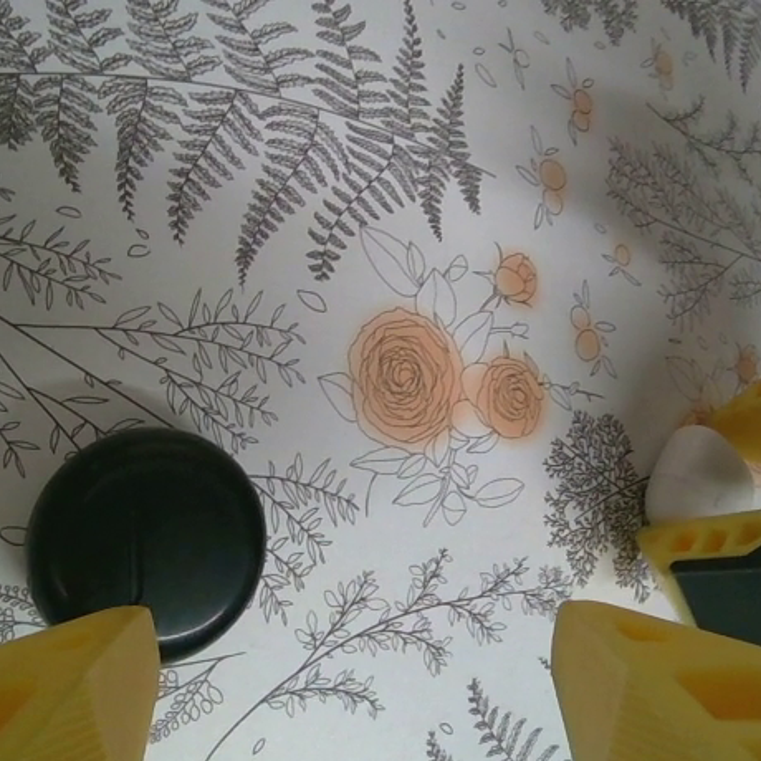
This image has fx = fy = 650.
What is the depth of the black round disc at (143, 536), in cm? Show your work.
Actual span ~ 4.8 cm
Edge pixels: (37, 501), (259, 575)
Apparent span = sqrt((259 - 37)**2 + (575 - 501)**2) = 234 px
Depth = focal length * actual span / apparent span = 650 * 4.8 / 234 = 13.3 cm
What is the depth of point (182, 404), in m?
0.154
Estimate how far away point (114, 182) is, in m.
0.150
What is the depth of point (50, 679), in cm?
7.1
